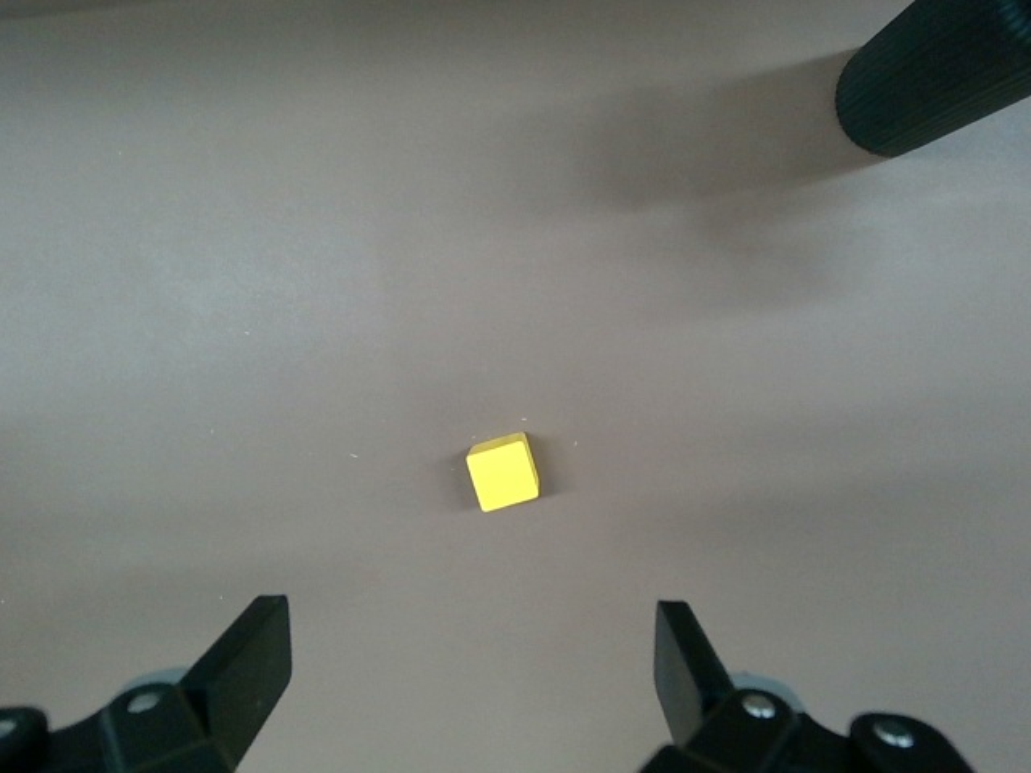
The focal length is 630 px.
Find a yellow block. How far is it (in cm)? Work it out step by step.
Pixel: (503, 471)
Edges: (494, 440), (512, 502)
Size in pixels = sqrt((512 - 494)^2 + (502 - 440)^2) = 65 px
Real size ≈ 5.3 cm
Depth = focal length * real size / size in pixels = 630 * 5.3 / 65 = 51.4 cm
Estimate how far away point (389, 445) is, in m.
0.56
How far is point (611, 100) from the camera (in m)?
0.52
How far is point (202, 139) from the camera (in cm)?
53.4
